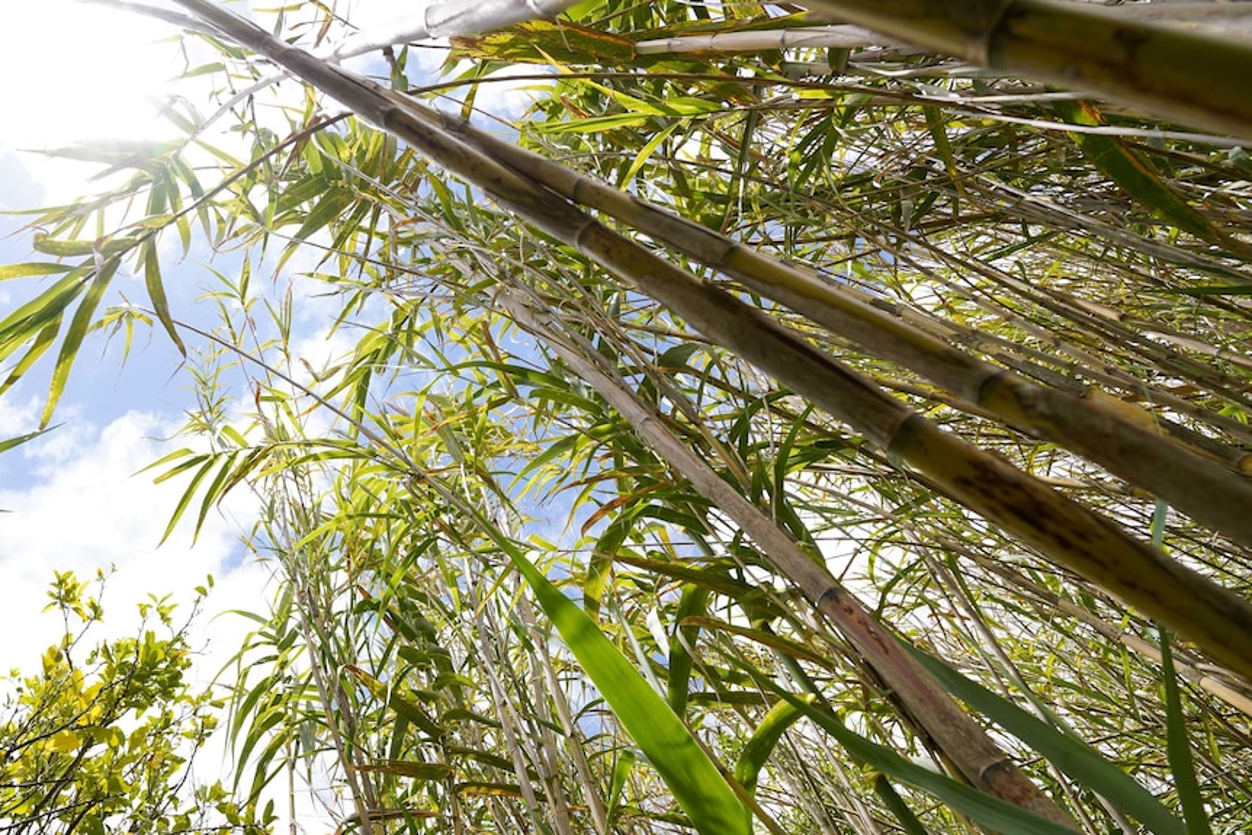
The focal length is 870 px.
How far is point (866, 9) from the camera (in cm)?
47.8
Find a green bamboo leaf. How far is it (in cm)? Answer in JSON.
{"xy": [77, 334], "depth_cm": 133.2}
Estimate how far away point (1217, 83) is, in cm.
43.8
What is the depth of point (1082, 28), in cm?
45.8
